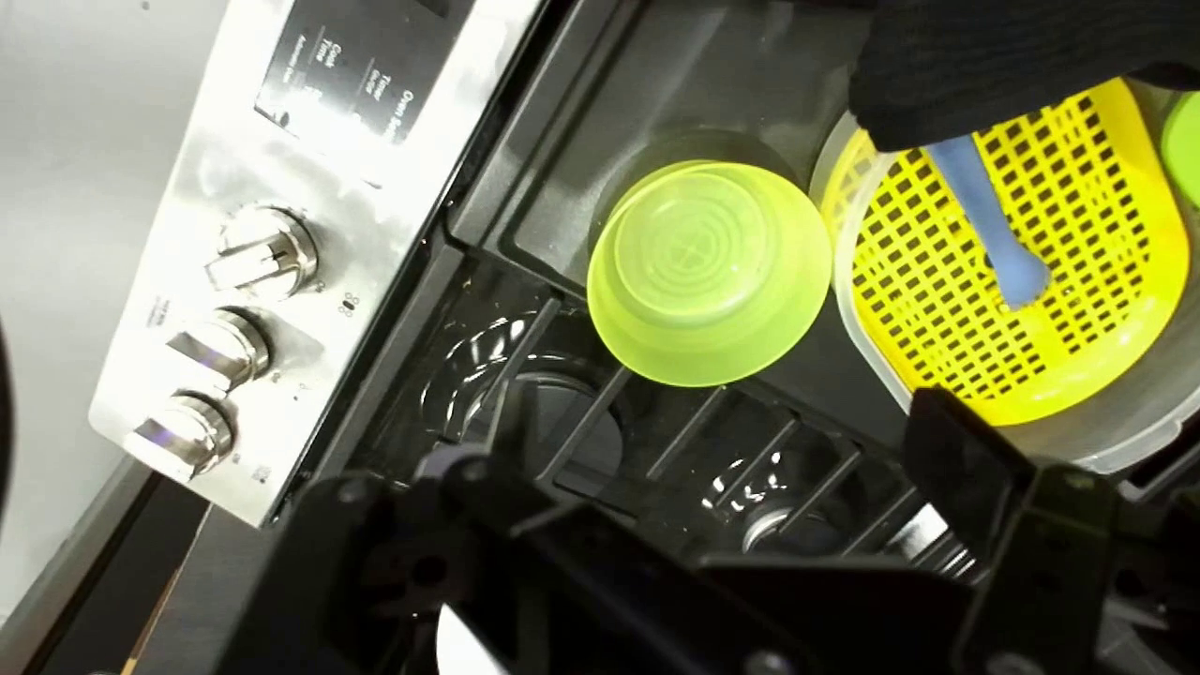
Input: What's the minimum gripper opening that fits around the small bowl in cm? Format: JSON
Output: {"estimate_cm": 11.8}
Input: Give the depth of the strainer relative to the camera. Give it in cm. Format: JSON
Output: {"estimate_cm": 36.6}
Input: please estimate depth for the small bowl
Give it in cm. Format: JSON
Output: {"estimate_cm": 37.0}
